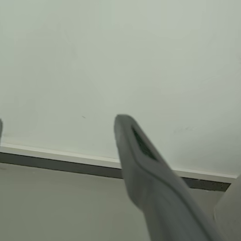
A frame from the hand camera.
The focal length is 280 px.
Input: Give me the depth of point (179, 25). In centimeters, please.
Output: Its depth is about 68.9 cm.
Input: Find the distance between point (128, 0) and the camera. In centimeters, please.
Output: Its depth is about 62.3 cm.
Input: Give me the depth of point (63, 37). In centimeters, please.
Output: I'd say 62.8 cm.
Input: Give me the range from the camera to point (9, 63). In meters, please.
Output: Maybe 0.626 m.
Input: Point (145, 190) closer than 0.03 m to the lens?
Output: No.
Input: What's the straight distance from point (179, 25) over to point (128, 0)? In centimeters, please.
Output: About 14.0 cm.
